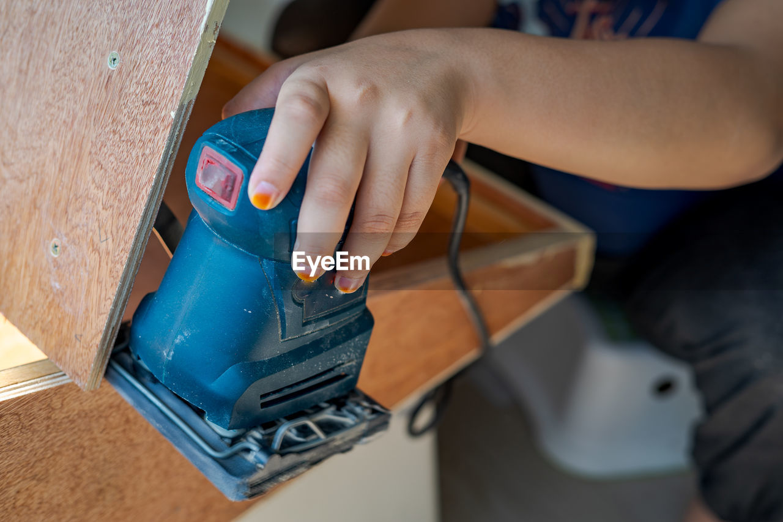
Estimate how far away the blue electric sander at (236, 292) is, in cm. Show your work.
Endpoints: (201, 135), (349, 450)
Actual span ≈ 21.5 cm
Apparent span = sqrt((349 - 201)^2 + (450 - 135)^2) = 348 px
Focal length ≈ 610 px
Distance from the camera = focal length * actual span / apparent span = 610 * 21.5 / 348 = 37.7 cm
